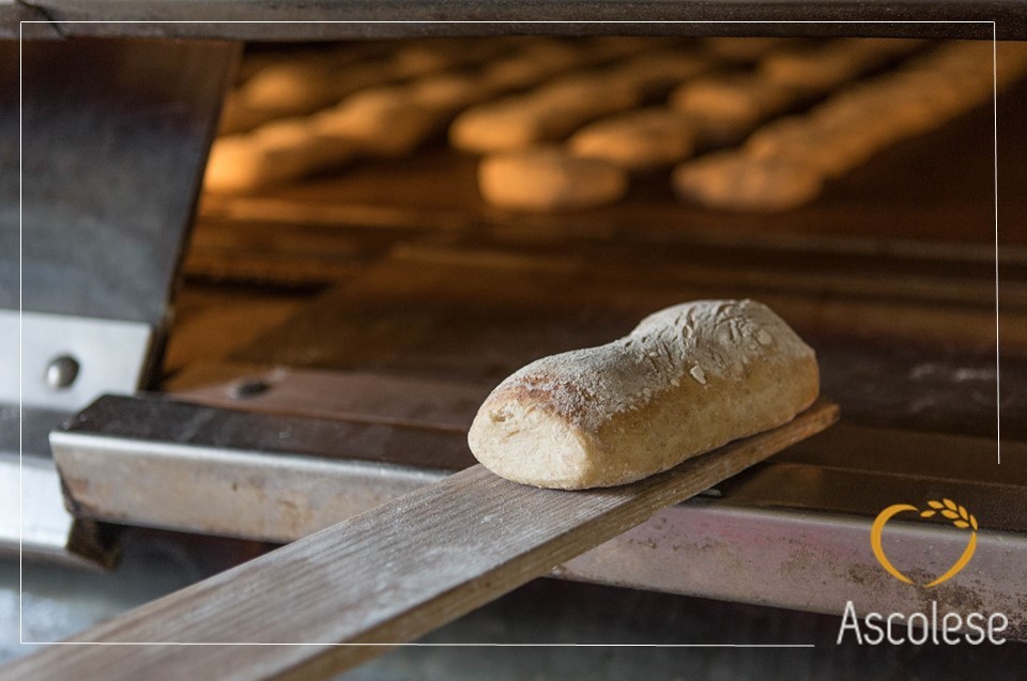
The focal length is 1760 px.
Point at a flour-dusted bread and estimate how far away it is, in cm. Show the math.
Pixel: (647, 397)
Endpoints: (471, 448), (811, 349)
Apparent size = √((811 − 471)² + (448 − 349)²) = 354 px
Actual size ≈ 23.0 cm
Depth = focal length × actual size ÷ apparent size = 1760 × 23.0 ÷ 354 = 114.4 cm
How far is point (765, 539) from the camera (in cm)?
118.4
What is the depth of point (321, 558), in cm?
101.9
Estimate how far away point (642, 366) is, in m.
1.16
